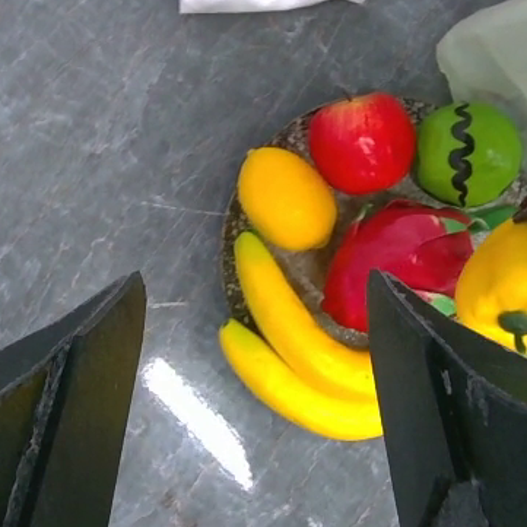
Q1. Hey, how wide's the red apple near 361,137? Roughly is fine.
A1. 8 centimetres

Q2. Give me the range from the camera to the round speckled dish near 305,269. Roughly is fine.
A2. 47 centimetres

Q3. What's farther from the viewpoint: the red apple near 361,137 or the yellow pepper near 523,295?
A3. The red apple

